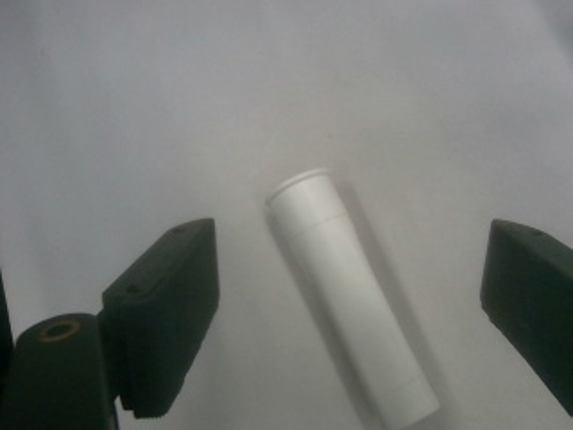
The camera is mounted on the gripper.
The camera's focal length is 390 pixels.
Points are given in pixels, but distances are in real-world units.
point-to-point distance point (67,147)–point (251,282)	10 cm.
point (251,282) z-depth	15 cm.
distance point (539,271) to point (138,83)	17 cm.
